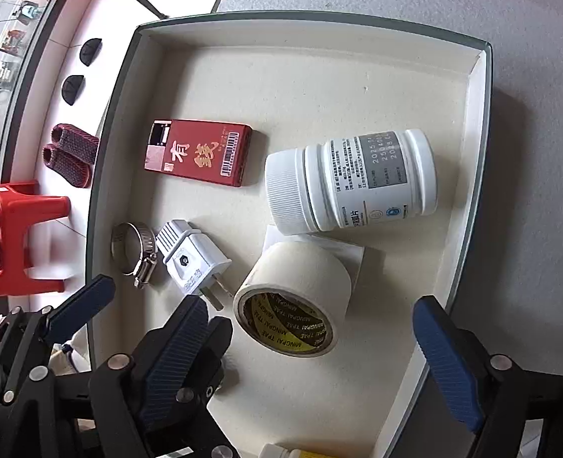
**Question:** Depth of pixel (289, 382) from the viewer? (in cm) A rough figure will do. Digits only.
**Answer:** 17

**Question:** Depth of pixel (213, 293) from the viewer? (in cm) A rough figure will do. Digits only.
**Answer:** 18

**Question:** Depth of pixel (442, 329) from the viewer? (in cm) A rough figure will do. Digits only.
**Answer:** 9

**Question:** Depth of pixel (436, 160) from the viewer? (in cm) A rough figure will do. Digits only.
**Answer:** 14

